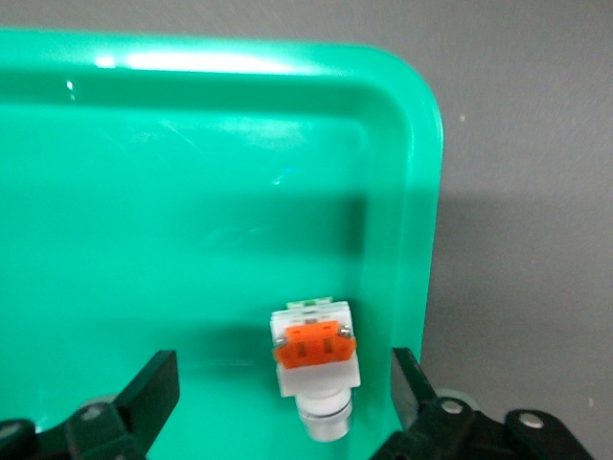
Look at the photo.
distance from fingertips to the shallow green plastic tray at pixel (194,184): 98mm.
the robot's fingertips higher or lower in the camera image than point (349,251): Lower.
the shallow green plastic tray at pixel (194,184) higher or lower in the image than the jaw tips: Higher.
